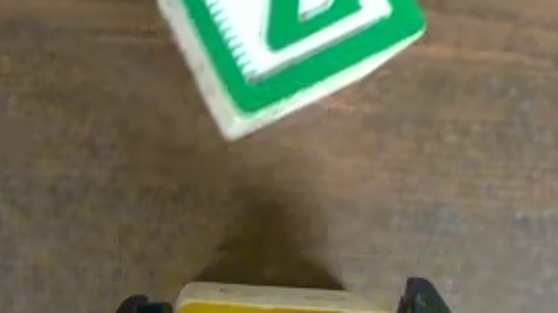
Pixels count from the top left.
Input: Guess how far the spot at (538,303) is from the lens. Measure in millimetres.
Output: 125mm
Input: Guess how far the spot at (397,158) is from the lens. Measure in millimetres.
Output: 124mm
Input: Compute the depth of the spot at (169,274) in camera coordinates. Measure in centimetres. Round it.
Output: 12cm
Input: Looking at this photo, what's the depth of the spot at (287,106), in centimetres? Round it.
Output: 11cm
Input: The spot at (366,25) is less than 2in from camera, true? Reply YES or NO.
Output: NO
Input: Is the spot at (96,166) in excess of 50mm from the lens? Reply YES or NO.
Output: YES
